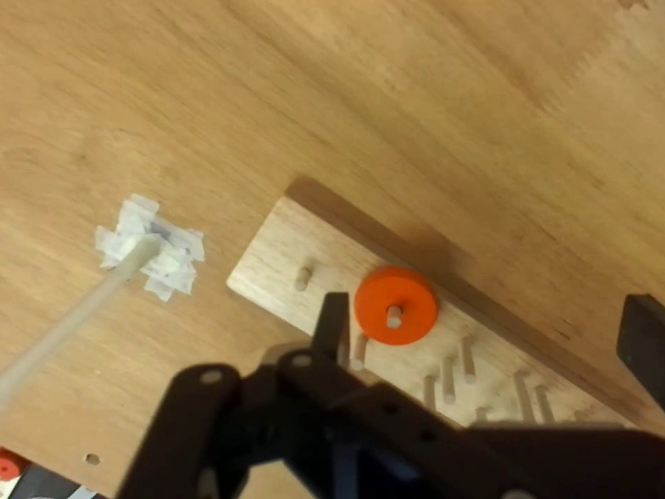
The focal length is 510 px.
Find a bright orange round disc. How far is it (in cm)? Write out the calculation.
Location: (414, 305)
Endpoints: (387, 266), (399, 346)
Size in the image = √((399 - 387)² + (346 - 266)²) = 81 px
Actual size ≈ 3.6 cm
Depth = focal length × actual size / size in the image = 510 × 3.6 / 81 = 22.7 cm
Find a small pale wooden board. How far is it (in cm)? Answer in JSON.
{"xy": [289, 243], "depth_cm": 22.0}
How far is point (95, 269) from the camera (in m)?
0.24
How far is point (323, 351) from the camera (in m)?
0.12
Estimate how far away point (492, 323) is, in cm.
24.2
